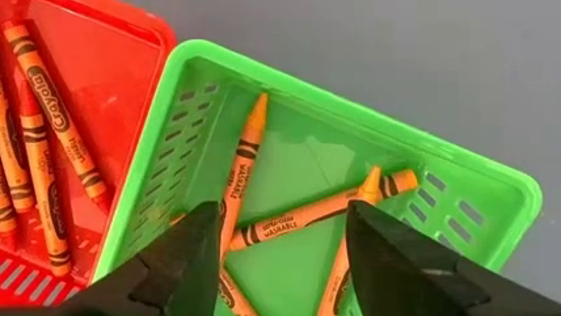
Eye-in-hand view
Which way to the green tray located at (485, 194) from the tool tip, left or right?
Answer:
right
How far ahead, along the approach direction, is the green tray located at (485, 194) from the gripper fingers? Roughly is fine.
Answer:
24mm
